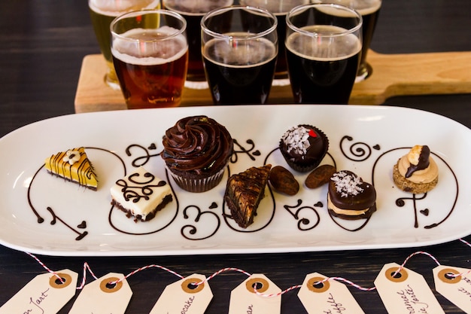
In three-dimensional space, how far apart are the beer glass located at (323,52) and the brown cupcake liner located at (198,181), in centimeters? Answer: around 15.1 centimeters
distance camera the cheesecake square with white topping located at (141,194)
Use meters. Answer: around 0.587 meters
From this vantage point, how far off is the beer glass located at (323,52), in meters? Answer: around 0.645 meters
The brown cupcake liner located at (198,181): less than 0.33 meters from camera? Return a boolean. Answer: false
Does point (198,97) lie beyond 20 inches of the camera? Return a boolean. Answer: true
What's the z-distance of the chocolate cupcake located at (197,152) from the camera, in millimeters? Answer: around 591 millimeters
